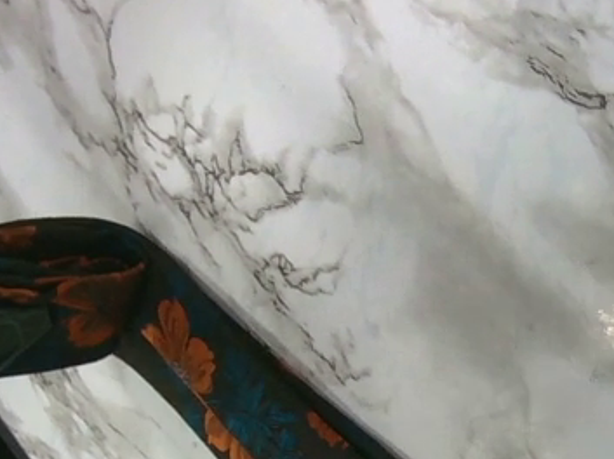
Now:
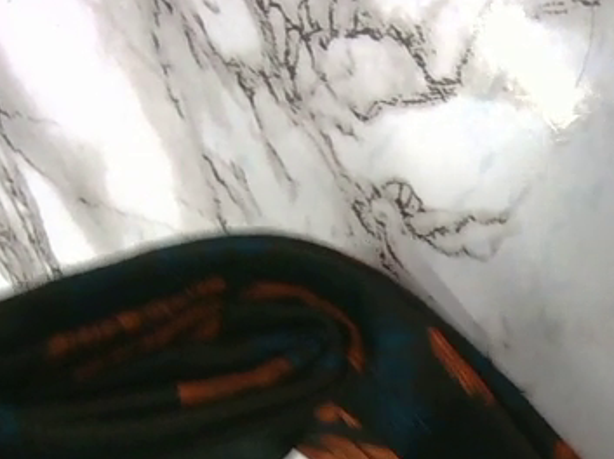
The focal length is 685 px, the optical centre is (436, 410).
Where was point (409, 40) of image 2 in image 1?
[273, 172]
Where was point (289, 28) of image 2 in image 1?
[207, 173]
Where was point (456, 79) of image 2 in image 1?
[300, 190]
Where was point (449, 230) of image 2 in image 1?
[309, 279]
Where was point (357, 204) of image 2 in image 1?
[256, 272]
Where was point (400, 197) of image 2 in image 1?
[280, 264]
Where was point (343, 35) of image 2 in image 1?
[237, 174]
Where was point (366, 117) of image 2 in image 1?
[255, 219]
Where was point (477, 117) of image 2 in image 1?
[313, 210]
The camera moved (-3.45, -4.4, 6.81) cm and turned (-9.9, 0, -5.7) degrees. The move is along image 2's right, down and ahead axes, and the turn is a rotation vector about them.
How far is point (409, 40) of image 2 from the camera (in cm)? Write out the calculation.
Same point in image 1: (273, 172)
Lens distortion: small
Corrected for the turn = (273, 172) rotated by (9.9, 0, 5.7) degrees = (292, 13)
Disparity in x = 292 - 409 = -117 px
Pixels from centre = 292 - 436 = -144 px
Depth = (focal length * move right - pixels from centre * move ahead) / disparity = (685 * (-3.45) - (-144) * 6.81) / (-117) = (-2363.25 - (-980.64)) / (-117) = -1382.61 / (-117) = 11.8 cm
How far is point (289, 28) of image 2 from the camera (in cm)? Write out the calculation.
Same point in image 1: (207, 173)
Lens distortion: small
Corrected for the turn = (207, 173) rotated by (9.9, 0, 5.7) degrees = (221, 6)
Disparity in x = 221 - 289 = -68 px
Pixels from centre = 221 - 436 = -215 px
Depth = (focal length * move right - pixels from centre * move ahead) / disparity = (685 * (-3.45) - (-215) * 6.81) / (-68) = (-2363.25 - (-1464.15)) / (-68) = -899.1 / (-68) = 13.2 cm
